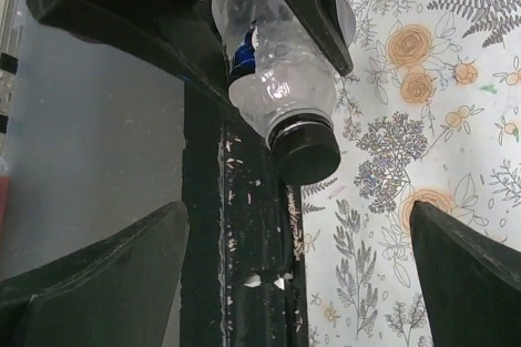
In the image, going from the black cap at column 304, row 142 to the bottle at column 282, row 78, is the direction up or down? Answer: up
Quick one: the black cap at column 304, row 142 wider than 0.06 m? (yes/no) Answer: No.
